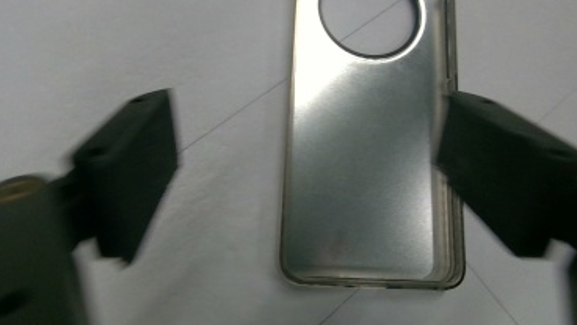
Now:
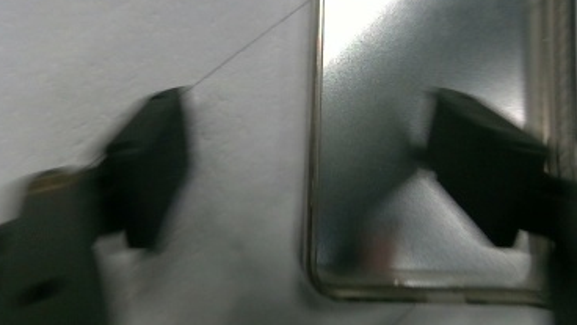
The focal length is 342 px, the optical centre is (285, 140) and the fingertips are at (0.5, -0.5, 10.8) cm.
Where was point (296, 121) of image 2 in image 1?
[274, 161]
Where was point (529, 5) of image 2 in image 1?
[432, 87]
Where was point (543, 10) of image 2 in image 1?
[441, 90]
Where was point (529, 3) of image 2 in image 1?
[432, 86]
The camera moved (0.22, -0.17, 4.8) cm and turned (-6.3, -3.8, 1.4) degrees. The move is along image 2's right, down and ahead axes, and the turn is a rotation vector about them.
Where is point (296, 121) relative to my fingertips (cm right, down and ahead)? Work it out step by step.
Match in image 1: (274, 161)
Lens distortion: small
Corrected for the turn = (274, 161) rotated by (6.3, 3.8, -1.4) degrees = (297, 123)
Parallax in y = 123 − 121 = 2 px, too small to triangulate
Depth ≈ 10.5 cm
Right of the camera = (x − centre x) × depth ÷ focal length = (296 − 285) × 10.5 ÷ 342 = 0.3 cm
Down from the camera = (y − centre y) × depth ÷ focal length = (121 − 140) × 10.5 ÷ 342 = -0.6 cm
From the fingertips = (right, down, depth) − fingertips = (0.3, -0.6, 10.5) − (0.5, -0.5, 10.8) = (-0.2, -0.1, -0.3) cm
Would the fingertips close on that exact spot? yes
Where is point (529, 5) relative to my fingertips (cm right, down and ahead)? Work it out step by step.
Match in image 1: (432, 87)
Lens distortion: small
Corrected for the turn = (432, 87) rotated by (6.3, 3.8, -1.4) degrees = (462, 41)
Parallax in x = 462 − 529 = -67 px
Pixels from centre = 462 − 285 = 177 px
Depth = (focal length × move right − pixels from centre × move ahead) ÷ parallax = (342 × 0.22 − 177 × 4.8) ÷ (-67) = (75.24 − 849.6) ÷ (-67) = -774.36 ÷ (-67) = 11.6 cm
Right of the camera = (x − centre x) × depth ÷ focal length = (529 − 285) × 11.6 ÷ 342 = 8.3 cm
Down from the camera = (y − centre y) × depth ÷ focal length = (5 − 140) × 11.6 ÷ 342 = -4.6 cm
From the fingertips = (right, down, depth) − fingertips = (8.3, -4.6, 11.6) − (0.5, -0.5, 10.8) = (7.8, -4.1, 0.8) cm
Would the fingertips close on that exact spot? no
